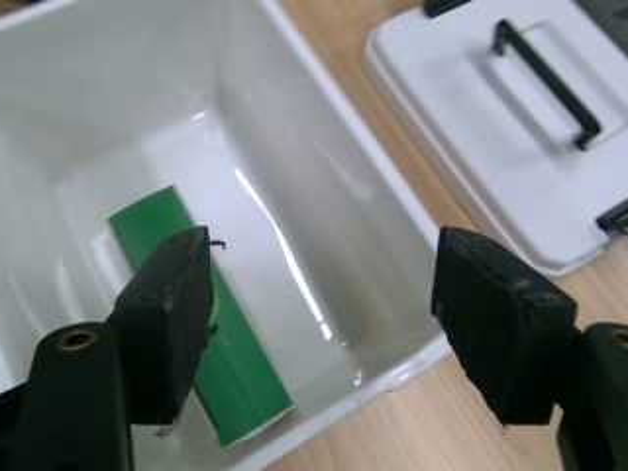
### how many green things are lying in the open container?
just one

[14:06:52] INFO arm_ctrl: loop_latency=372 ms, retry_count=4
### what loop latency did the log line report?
372 ms

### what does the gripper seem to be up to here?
picking up or placing an item in a bin

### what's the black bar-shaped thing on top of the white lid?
a handle

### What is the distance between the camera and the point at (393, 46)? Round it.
33cm

